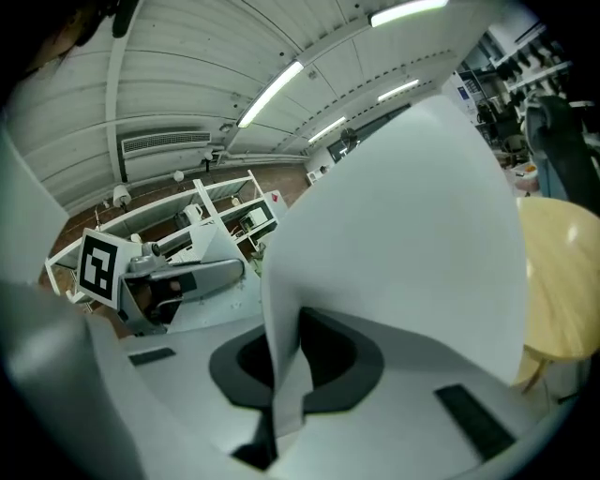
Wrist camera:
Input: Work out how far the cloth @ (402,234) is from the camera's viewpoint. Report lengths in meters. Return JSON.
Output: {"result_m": 0.066}
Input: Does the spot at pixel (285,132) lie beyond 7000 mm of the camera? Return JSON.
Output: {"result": false}
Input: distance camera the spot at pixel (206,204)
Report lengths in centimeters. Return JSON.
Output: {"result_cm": 159.6}
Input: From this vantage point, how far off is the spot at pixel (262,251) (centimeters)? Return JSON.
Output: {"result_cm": 192.1}
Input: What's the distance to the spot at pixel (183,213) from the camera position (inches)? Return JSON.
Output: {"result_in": 54.9}
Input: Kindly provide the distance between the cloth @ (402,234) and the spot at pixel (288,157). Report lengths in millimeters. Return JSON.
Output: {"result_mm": 4633}
